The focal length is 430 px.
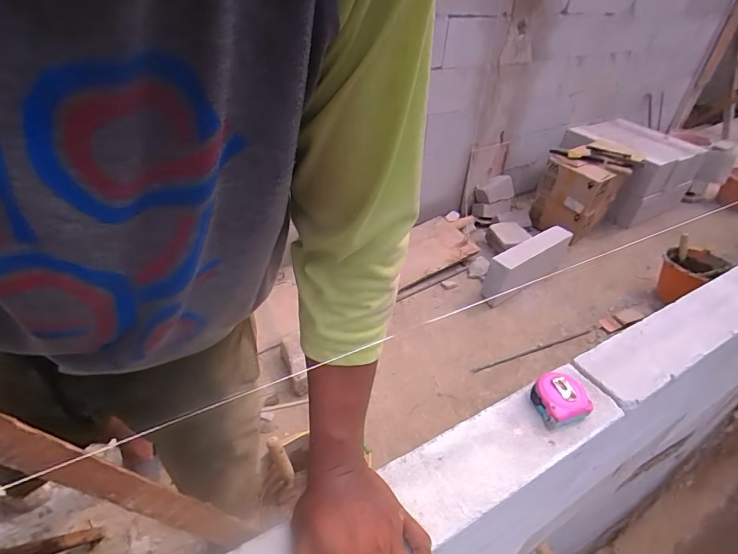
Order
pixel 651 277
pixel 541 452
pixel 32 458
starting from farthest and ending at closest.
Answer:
pixel 651 277 → pixel 541 452 → pixel 32 458

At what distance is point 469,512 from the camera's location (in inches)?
18.30

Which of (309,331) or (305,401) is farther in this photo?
(305,401)

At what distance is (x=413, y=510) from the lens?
0.461m

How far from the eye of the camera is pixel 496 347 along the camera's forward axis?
179.8 centimetres

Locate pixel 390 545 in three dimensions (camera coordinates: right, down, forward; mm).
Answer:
(20, 253, 402)

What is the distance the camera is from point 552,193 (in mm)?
2537

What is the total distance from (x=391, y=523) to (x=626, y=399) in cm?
40.0

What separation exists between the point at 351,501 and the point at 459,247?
6.490 ft

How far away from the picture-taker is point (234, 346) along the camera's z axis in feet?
1.913

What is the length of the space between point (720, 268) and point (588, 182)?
77.9 cm

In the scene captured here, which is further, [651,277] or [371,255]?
[651,277]

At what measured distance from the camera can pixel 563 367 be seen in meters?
0.657

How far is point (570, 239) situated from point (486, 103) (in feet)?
2.831

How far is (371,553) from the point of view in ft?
1.278

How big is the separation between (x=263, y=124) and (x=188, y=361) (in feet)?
1.255

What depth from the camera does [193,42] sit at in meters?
0.198

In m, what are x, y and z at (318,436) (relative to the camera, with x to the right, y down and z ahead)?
(-0.050, 0.160, 0.429)

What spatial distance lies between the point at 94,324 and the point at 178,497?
15.3cm

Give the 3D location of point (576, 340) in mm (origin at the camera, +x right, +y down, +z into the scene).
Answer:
(921, 281, 1899)

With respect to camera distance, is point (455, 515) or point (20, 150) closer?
point (20, 150)

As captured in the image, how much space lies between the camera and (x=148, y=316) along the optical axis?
32.5cm

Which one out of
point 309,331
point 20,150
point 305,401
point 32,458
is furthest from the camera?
point 305,401
